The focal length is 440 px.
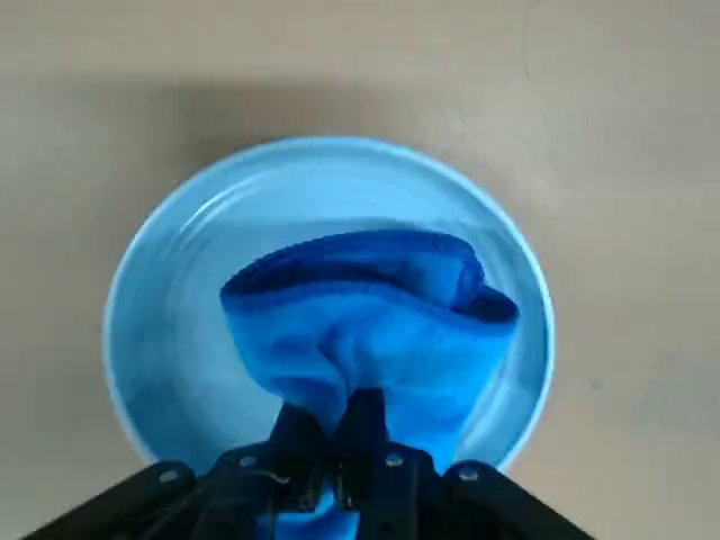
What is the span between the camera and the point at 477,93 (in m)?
0.183

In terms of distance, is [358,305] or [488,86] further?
[488,86]

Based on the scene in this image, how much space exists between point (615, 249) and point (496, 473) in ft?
0.497

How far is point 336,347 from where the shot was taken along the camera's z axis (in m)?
0.140

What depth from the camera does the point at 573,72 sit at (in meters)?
0.181

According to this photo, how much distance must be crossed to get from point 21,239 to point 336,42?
0.542 feet

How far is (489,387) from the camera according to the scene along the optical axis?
213mm

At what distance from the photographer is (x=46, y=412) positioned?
223 millimetres

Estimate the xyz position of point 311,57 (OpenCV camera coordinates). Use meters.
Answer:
(-0.021, -0.089, 0.177)

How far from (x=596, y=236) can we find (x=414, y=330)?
116 mm

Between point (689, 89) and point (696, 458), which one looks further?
point (696, 458)

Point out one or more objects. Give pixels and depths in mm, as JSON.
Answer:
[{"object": "crumpled royal-blue cloth", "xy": [361, 326], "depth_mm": 141}, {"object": "pale blue plastic plate", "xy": [169, 303], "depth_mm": 197}]

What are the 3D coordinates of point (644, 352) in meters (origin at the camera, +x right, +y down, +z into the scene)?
(0.145, 0.040, 0.223)

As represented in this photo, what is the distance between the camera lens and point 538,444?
238mm

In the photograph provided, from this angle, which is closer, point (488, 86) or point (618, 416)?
point (488, 86)

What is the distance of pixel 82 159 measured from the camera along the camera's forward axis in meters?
0.186

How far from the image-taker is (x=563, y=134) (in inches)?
7.44

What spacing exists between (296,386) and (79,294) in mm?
137
